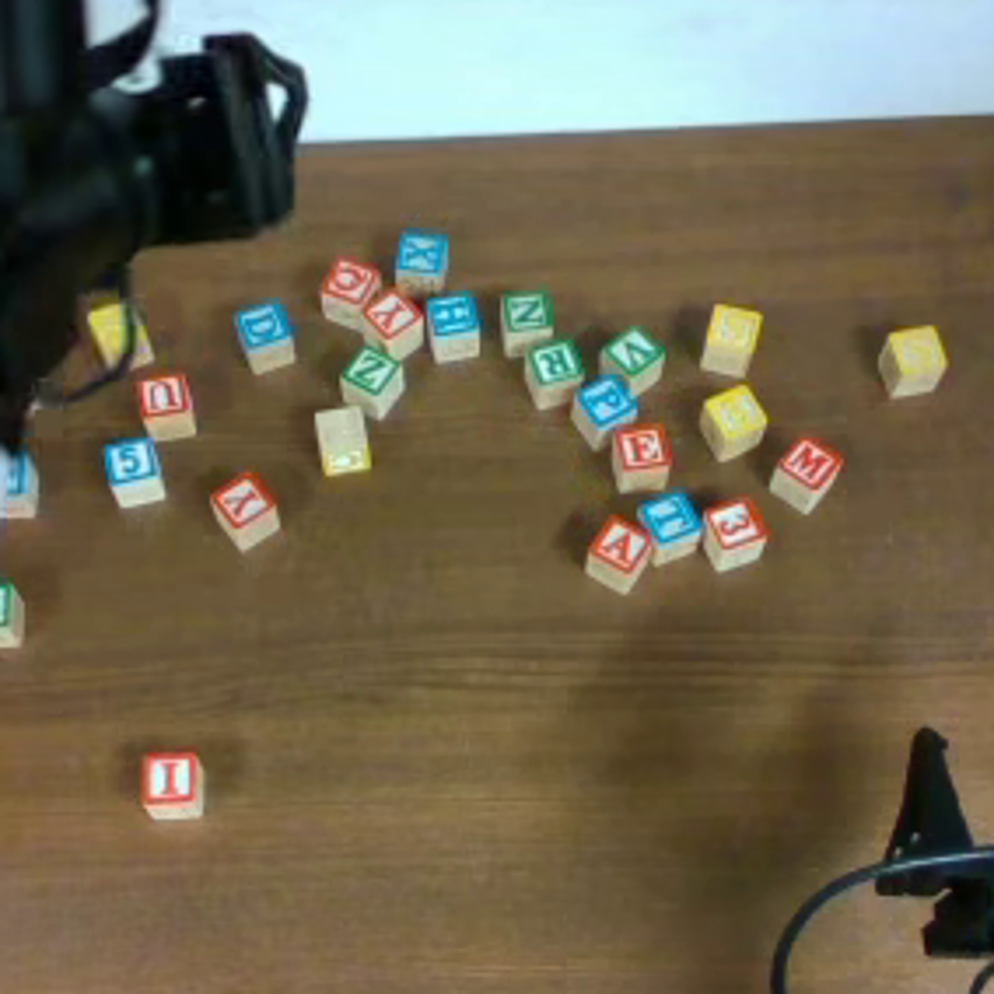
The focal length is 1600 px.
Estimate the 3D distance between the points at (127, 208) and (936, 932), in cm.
47.8
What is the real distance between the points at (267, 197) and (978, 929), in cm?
43.9
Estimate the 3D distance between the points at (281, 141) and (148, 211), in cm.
10.3
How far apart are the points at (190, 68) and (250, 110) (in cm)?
3.0
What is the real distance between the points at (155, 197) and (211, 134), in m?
0.04
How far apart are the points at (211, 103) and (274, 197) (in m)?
0.04
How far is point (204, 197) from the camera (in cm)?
59.0
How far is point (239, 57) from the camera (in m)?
0.57
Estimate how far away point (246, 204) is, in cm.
58.6
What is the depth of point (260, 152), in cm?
59.6
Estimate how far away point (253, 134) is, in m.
0.58
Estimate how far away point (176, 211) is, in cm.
58.1
